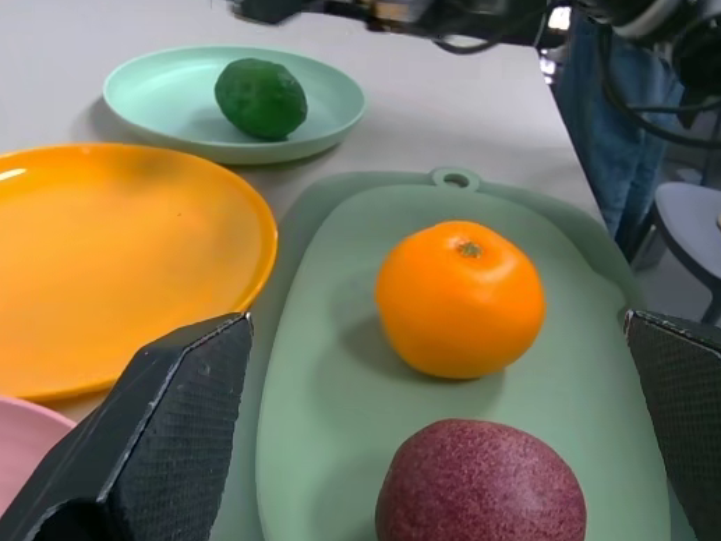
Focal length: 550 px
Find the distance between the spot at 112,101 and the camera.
408 mm.

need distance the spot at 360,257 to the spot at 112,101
233 mm.

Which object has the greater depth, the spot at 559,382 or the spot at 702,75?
The spot at 702,75.

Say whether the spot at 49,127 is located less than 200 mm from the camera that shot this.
No.

